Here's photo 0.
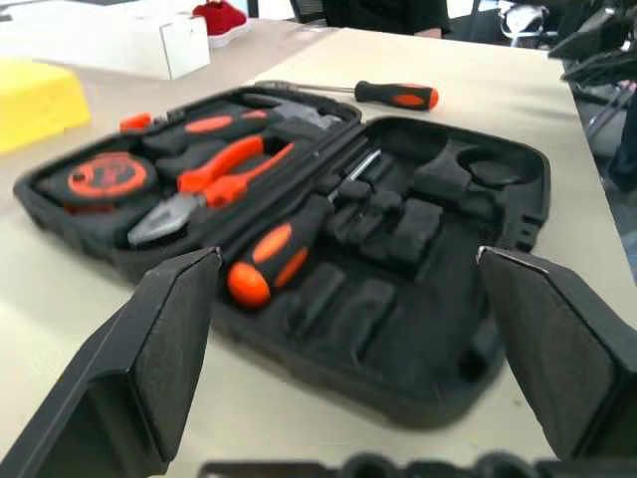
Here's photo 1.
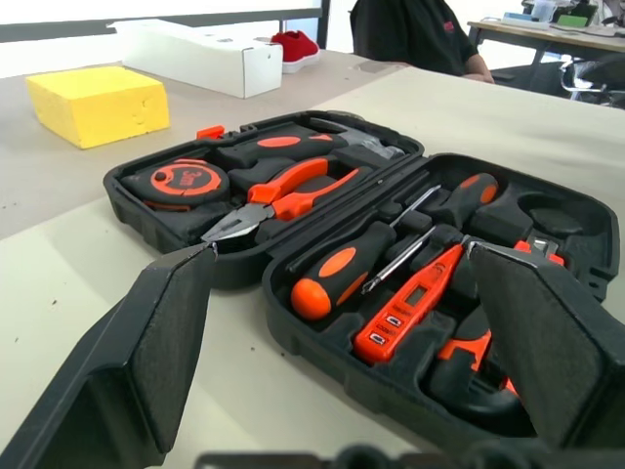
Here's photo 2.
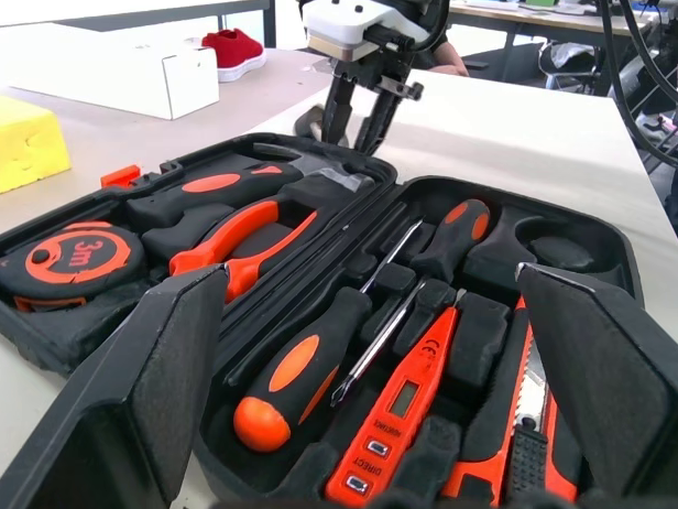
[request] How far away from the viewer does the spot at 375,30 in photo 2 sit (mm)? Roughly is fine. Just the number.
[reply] 263
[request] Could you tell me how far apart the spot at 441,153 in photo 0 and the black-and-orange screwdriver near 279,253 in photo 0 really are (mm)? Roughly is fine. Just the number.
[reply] 163
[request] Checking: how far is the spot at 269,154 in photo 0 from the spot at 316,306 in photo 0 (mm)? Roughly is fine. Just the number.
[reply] 162
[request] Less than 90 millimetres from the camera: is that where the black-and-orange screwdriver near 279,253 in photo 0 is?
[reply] no
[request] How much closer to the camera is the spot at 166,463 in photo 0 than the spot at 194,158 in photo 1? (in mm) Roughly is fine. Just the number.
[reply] 229
